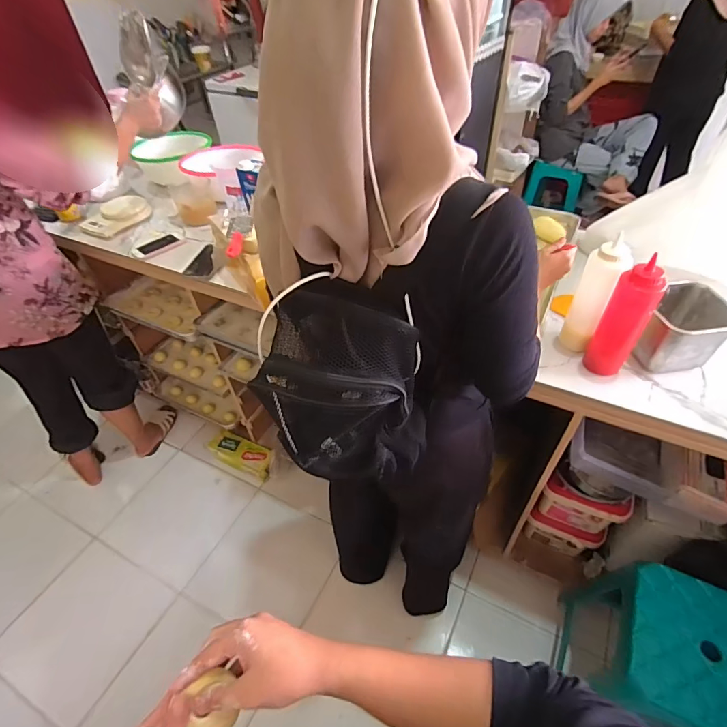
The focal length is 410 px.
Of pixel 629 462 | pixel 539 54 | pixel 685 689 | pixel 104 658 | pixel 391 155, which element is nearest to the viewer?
pixel 391 155

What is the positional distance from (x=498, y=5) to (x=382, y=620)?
2.37 m

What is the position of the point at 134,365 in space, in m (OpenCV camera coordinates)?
(-0.980, 0.017, 1.795)

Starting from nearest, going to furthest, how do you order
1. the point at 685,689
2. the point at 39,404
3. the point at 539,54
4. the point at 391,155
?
the point at 391,155 < the point at 685,689 < the point at 39,404 < the point at 539,54

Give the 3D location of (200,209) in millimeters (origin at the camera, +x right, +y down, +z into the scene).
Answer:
(-469, -439, 1235)

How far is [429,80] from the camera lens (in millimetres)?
366

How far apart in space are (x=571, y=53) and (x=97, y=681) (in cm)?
315.9

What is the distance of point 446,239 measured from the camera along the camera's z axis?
0.45 m

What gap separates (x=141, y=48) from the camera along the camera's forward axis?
1.05 m

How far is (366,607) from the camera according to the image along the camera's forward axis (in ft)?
3.92

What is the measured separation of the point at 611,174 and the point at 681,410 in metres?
2.10

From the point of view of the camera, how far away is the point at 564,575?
1.16 metres

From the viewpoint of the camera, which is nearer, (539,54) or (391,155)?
(391,155)

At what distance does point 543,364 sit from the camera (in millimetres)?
790

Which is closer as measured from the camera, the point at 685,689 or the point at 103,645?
the point at 685,689

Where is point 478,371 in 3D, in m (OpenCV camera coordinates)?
(0.162, 0.014, 0.575)

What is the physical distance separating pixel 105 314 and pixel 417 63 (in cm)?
139.3

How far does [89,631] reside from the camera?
1.16m

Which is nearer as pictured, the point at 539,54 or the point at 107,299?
the point at 107,299

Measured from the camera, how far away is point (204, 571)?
1.30 m

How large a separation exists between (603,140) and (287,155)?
2.59m

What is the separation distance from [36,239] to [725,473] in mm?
1668

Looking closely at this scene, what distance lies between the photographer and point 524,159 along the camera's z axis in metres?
2.29
